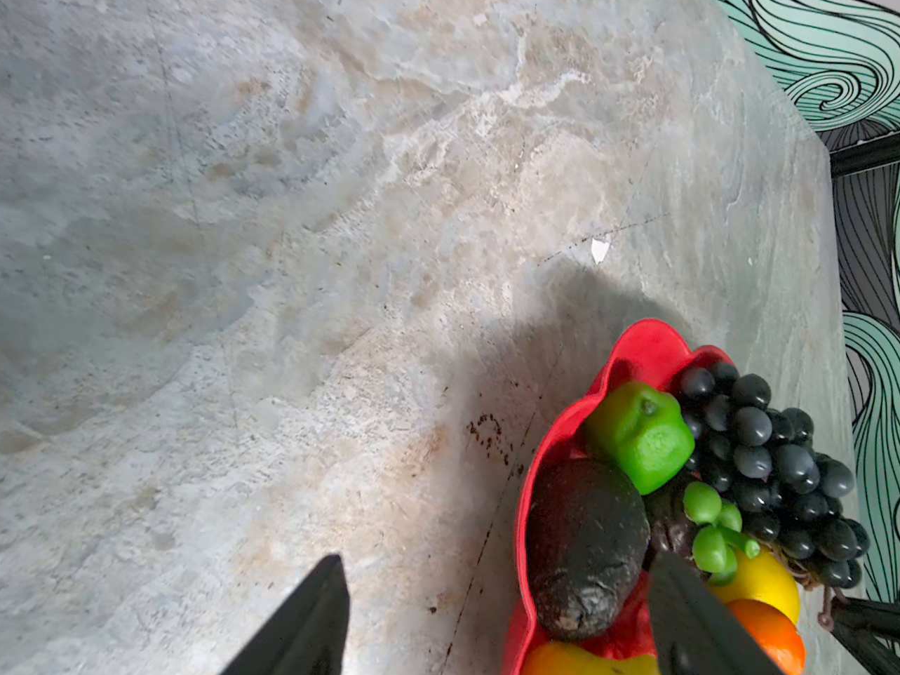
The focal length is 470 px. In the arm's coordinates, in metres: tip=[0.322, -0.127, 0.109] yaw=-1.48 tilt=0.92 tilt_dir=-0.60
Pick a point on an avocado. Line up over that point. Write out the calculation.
Avocado: pixel (586, 516)
Spot straight below the gripper: (309, 499)
Gap right in the picture ≈ 0.093 m
Gap up in the picture ≈ -0.011 m
Picture right, in the arm's axes = (cos(yaw), sin(yaw)) = (cos(-1.48), sin(-1.48)) = (0.091, -0.996)
Picture up, in the arm's axes = (-sin(yaw), cos(yaw)) = (0.996, 0.091)
Move = gap right · picture right + gap up · picture up = 0.093 · (0.091, -0.996) + (-0.011) · (0.996, 0.091) = (-0.002, -0.094) m
Target = tip + move = (0.322, -0.127) + (-0.002, -0.094) = (0.320, -0.221) m
Distance to move = √((-0.002)² + (-0.094)²) = 0.094 m
Lined up to begin with (within 0.02 m)? 0.094 ≥ 0.02, so no
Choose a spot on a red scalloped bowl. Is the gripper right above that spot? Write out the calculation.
Red scalloped bowl: pixel (651, 355)
Spot straight below the gripper: (309, 499)
Gap right in the picture ≈ 0.166 m
Gap up in the picture ≈ 0.054 m
Picture right, in the arm's axes = (cos(yaw), sin(yaw)) = (cos(-1.48), sin(-1.48)) = (0.091, -0.996)
Picture up, in the arm's axes = (-sin(yaw), cos(yaw)) = (0.996, 0.091)
Move = gap right · picture right + gap up · picture up = 0.166 · (0.091, -0.996) + 0.054 · (0.996, 0.091) = (0.069, -0.160) m
Target = tip + move = (0.322, -0.127) + (0.069, -0.160) = (0.391, -0.287) m
Distance to move = √(0.069² + (-0.160)²) = 0.174 m
Lined up (within 0.02 m)? 0.174 ≥ 0.02, so no
